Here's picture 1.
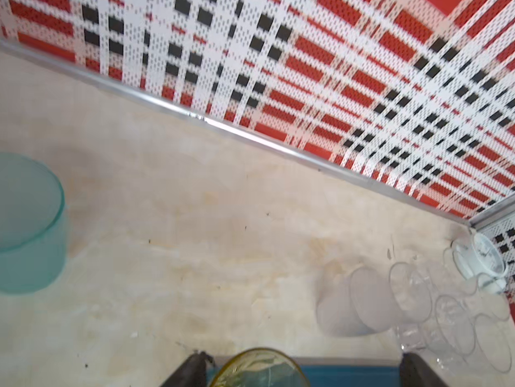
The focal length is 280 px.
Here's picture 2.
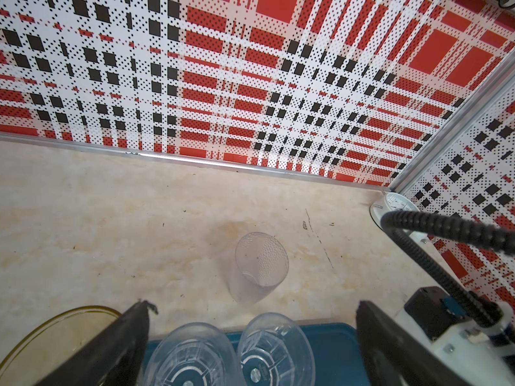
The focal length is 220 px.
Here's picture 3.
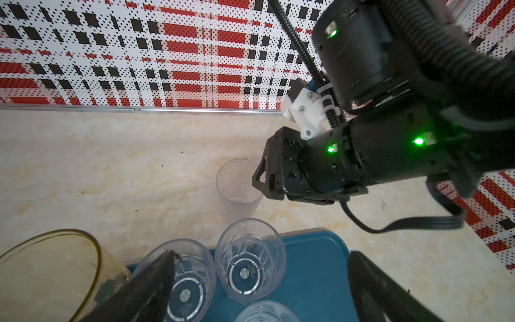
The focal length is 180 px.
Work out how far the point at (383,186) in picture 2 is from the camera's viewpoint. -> Around 0.760 m.
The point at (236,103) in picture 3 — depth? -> 0.582 m, roughly.
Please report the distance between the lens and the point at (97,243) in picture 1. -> Its depth is about 0.347 m.
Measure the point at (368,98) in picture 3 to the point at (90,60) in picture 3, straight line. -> Close to 0.574 m.
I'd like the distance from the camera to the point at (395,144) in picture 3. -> It's 0.116 m away.
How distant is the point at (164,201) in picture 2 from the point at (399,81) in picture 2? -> About 0.591 m.
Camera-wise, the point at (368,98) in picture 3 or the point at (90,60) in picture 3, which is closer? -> The point at (368,98) in picture 3 is nearer.
